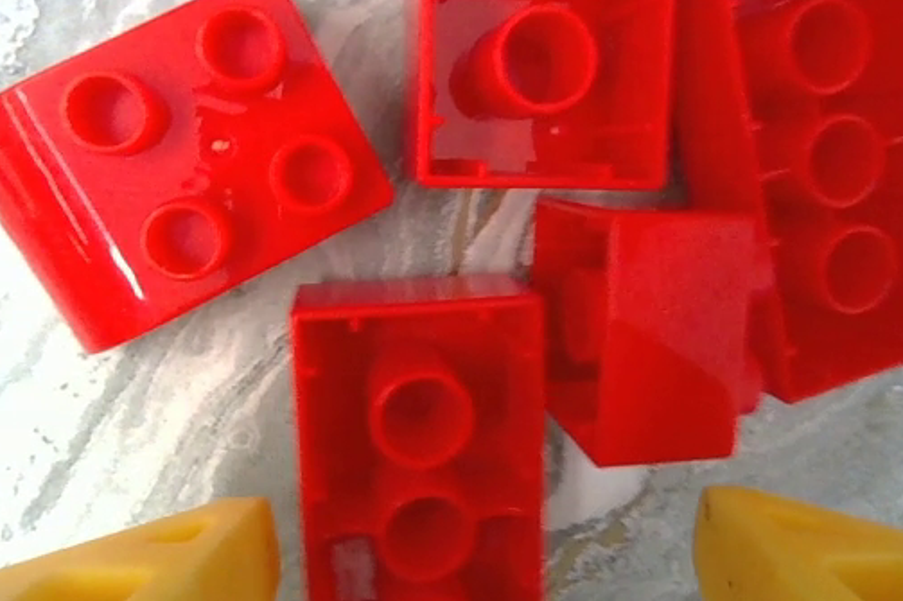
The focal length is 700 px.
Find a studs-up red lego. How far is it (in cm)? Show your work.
Location: (194, 149)
Edge pixels: (17, 242), (332, 77)
Apparent size = sqrt((332 - 17)**2 + (242 - 77)**2) = 356 px
Actual size ~ 4.3 cm
Depth = focal length * actual size / apparent size = 700 * 4.3 / 356 = 8.5 cm
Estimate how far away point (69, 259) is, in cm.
8.4
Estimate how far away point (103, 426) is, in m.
0.102
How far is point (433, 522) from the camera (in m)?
0.089
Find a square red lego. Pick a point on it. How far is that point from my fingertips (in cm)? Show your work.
Where the fingertips would meet: pixel (482, 519), depth ~ 9.3 cm
Square red lego: pixel (654, 377), depth ~ 8.6 cm
Forward = object depth - fingertip depth = 8.6 - 9.3 = -0.7 cm
Right of the fingertips ~ 2.1 cm
Down from the fingertips ~ -2.0 cm
Straight-line distance = sqrt(forward**2 + right**2 + down**2) = sqrt((-0.7)**2 + 2.1**2 + (-2.0)**2) = 3.0 cm
